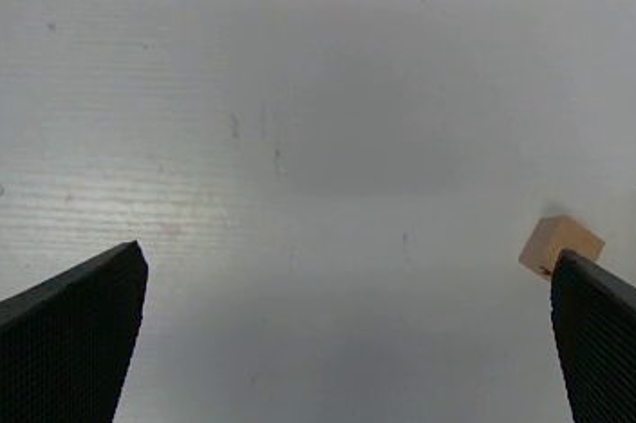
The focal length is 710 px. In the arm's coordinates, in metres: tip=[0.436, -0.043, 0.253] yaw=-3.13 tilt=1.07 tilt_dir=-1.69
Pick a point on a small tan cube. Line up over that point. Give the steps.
Small tan cube: at (557, 234)
Going straight down, the gripper lands at: (262, 283)
Error right in the picture ~ 0.160 m
Error up in the picture ~ 0.028 m
Picture right, in the arm's axes = (cos(yaw), sin(yaw)) = (cos(-3.13), sin(-3.13)) = (-1.000, -0.012)
Picture up, in the arm's axes = (-sin(yaw), cos(yaw)) = (0.012, -1.000)
Move = error right * picture right + error up * picture up = 0.160 * (-1.000, -0.012) + 0.028 * (0.012, -1.000) = (-0.160, -0.030) m
Goal = tip + move = (0.436, -0.043) + (-0.160, -0.030) = (0.276, -0.073) m
Distance to move = sqrt((-0.160)**2 + (-0.030)**2) = 0.163 m
Lined up already (within 0.02 m)? 0.163 >= 0.02, so no
